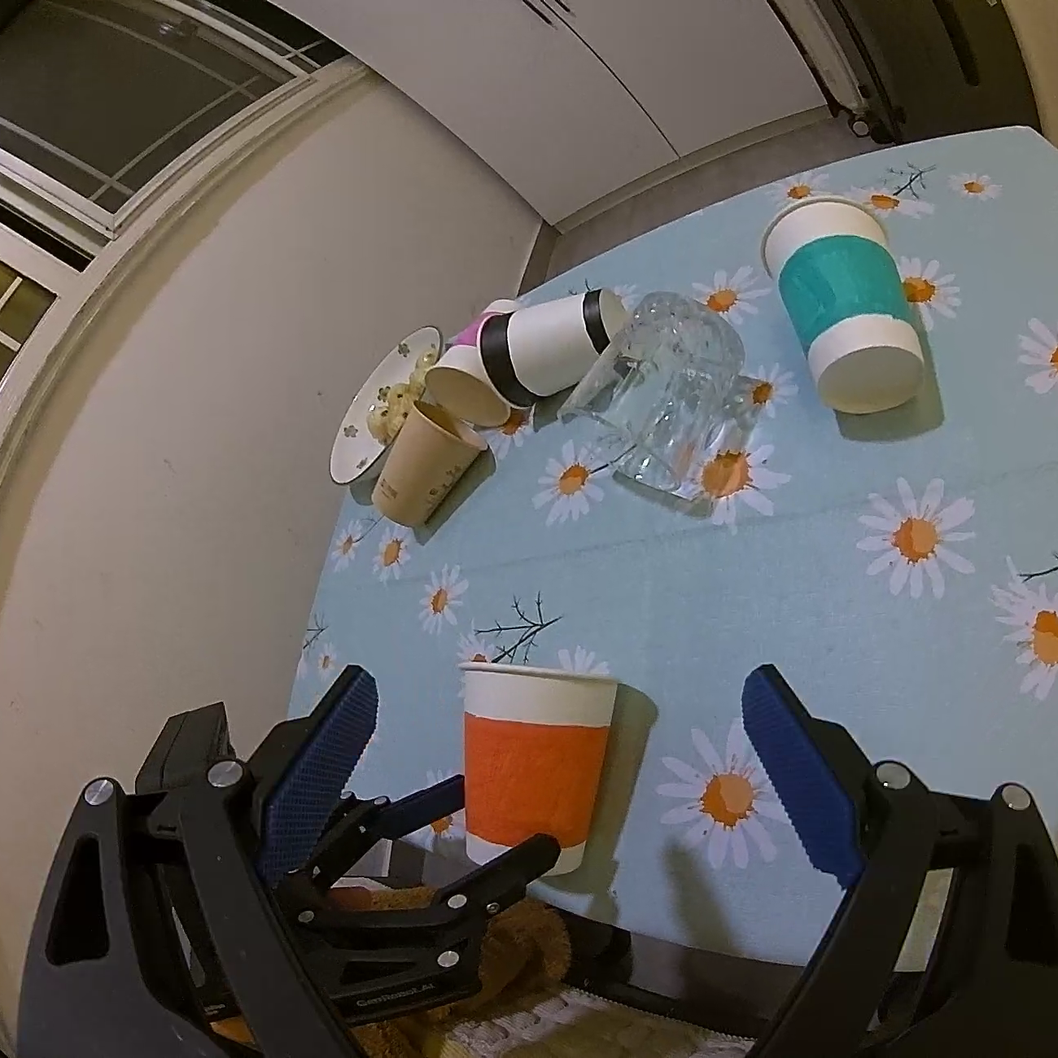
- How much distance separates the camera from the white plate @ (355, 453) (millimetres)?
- About 561 mm from the camera.
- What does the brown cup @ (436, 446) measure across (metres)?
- That'd be about 0.057 m.
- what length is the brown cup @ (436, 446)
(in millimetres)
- I'd guess 95 mm.
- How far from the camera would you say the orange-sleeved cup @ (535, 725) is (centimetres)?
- Its depth is about 18.7 cm.
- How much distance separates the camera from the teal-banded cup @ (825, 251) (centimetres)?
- I'd estimate 17.2 cm.
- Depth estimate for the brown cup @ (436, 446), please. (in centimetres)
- 35.8 cm from the camera.
